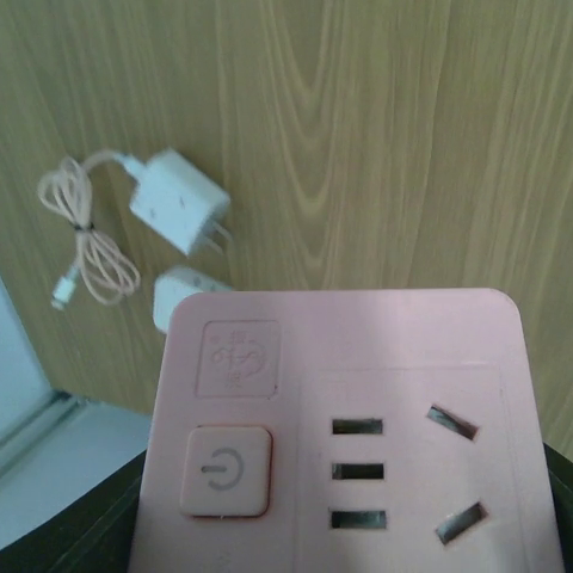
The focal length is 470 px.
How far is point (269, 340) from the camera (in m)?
0.076
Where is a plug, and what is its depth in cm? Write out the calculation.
Pixel: (180, 203)
Edges: (151, 226), (196, 169)
Span in the image = √((196 − 151)² + (226 − 169)²) = 73 px
True span ≈ 4.3 cm
Depth = focal length × true span ÷ span in the image = 470 × 4.3 ÷ 73 = 27.7 cm
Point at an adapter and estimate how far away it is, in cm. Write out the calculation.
Pixel: (339, 432)
Edges: (152, 430), (538, 430)
Span in the image = 538 − 152 = 386 px
True span ≈ 5.9 cm
Depth = focal length × true span ÷ span in the image = 470 × 5.9 ÷ 386 = 7.2 cm
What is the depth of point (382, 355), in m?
0.075
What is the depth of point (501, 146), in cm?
21.4
